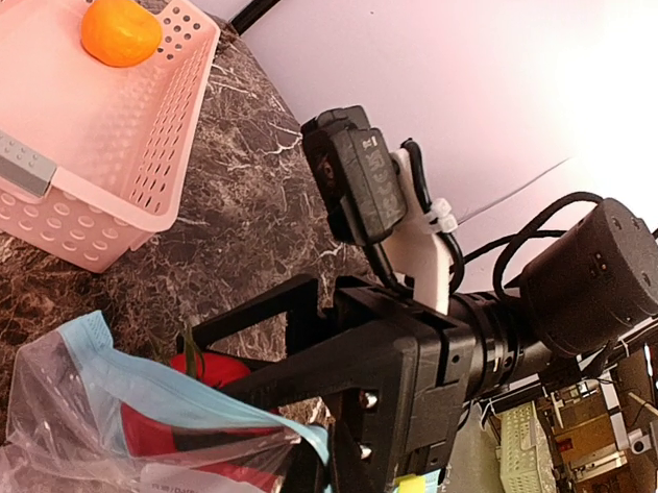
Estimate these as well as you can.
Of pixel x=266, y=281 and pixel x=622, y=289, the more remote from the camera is pixel x=266, y=281.
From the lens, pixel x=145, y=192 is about 201 mm away.
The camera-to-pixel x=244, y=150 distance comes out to 417 mm.
